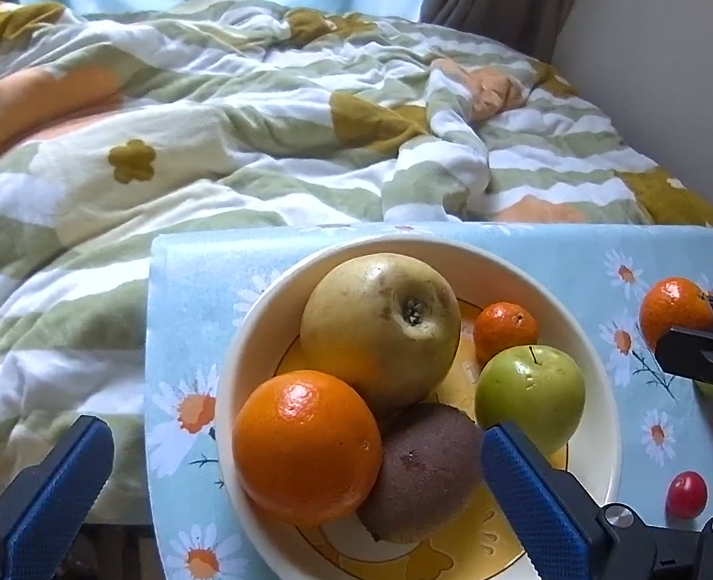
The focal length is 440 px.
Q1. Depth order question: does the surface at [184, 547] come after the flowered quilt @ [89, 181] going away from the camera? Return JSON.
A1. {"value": false}

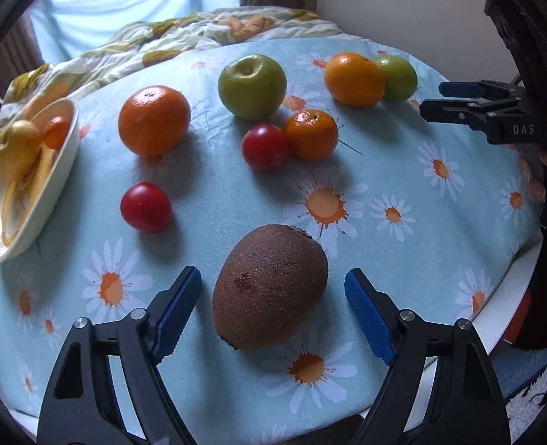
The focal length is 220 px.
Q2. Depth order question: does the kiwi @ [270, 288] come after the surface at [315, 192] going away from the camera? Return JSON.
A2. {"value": false}

